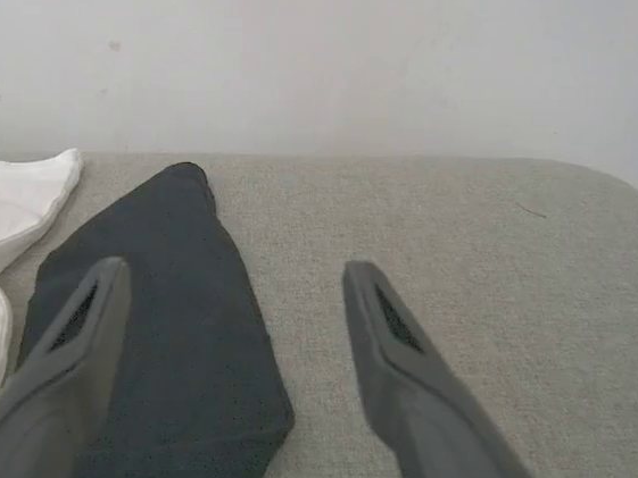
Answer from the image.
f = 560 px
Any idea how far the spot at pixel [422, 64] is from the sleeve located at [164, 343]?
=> 387 millimeters
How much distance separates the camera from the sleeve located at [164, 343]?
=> 269 millimeters
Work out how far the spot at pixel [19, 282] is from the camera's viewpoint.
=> 293 millimeters
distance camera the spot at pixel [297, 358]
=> 279 millimeters
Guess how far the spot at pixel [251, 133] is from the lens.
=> 572 millimeters
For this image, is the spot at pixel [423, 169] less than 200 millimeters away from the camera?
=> No
